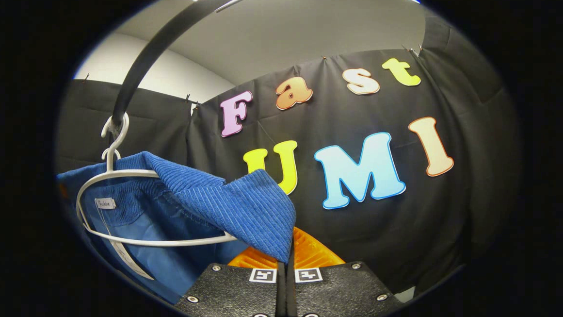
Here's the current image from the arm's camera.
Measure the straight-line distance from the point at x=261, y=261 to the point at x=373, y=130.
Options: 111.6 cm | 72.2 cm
72.2 cm
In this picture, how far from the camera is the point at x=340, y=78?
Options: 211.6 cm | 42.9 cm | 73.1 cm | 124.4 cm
73.1 cm
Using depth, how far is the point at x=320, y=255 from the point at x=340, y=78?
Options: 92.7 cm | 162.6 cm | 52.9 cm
92.7 cm
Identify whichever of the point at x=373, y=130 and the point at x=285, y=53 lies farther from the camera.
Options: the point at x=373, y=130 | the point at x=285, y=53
the point at x=285, y=53
